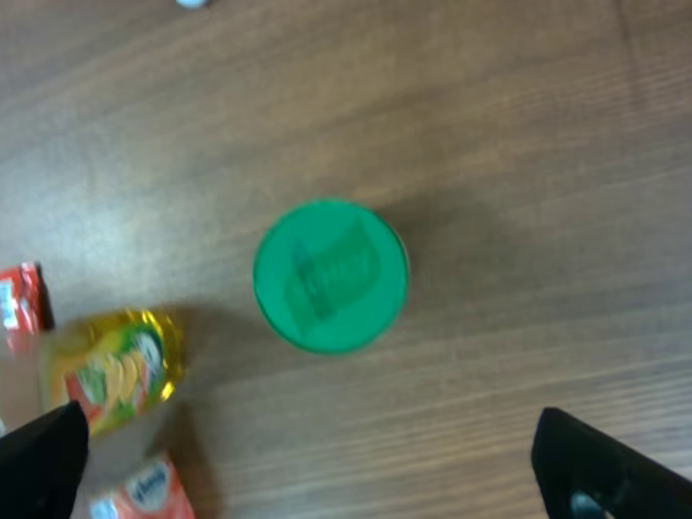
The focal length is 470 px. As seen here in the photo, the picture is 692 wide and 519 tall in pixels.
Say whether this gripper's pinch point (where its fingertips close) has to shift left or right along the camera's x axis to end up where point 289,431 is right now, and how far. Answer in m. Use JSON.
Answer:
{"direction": "left", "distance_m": 0.028}

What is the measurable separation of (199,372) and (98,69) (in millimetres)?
213

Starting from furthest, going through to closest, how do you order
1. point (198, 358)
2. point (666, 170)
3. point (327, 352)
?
point (198, 358)
point (666, 170)
point (327, 352)

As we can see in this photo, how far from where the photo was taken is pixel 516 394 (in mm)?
267

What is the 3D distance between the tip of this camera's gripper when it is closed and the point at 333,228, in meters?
0.11

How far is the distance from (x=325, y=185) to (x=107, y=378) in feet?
0.52

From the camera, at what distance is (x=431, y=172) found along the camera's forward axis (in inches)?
10.65

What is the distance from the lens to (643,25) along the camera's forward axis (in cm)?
25.3

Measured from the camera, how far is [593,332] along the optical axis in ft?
0.86

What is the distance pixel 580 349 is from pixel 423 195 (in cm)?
11.9

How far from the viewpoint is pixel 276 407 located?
0.29 m

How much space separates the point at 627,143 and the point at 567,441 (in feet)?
0.73

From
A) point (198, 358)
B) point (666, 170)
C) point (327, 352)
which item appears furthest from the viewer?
point (198, 358)

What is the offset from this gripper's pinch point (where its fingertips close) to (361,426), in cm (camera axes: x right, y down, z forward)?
(1.6, 6.5, 18.6)

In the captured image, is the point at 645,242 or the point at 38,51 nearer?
the point at 645,242

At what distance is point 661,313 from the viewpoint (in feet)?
0.84

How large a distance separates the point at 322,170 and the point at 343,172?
0.043 ft

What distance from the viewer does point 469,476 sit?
27.2 cm

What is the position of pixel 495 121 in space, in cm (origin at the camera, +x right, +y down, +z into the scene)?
(8.2, -7.6, 26.5)

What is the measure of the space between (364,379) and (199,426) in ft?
0.37

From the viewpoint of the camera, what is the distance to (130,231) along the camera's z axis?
0.30 meters

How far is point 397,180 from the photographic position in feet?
0.90

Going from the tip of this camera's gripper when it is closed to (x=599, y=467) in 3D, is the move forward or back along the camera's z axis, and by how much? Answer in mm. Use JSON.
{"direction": "back", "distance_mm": 17}

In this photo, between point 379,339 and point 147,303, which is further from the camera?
point 147,303

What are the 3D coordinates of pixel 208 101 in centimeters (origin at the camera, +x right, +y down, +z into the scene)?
(-8.7, -10.0, 28.9)

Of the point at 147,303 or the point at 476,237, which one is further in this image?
the point at 147,303

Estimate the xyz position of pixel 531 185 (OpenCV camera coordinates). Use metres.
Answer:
(0.101, -0.041, 0.263)
